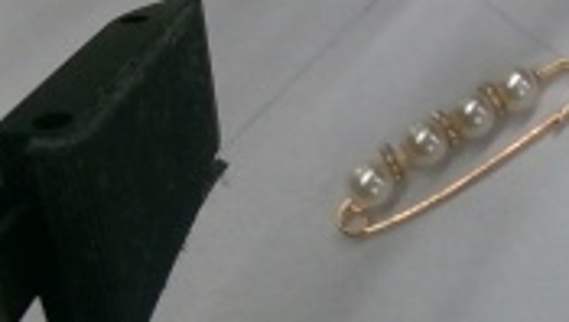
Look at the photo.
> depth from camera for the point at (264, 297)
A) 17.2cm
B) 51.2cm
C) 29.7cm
A
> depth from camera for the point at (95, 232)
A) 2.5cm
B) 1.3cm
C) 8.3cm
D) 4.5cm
C
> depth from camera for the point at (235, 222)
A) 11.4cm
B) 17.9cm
B
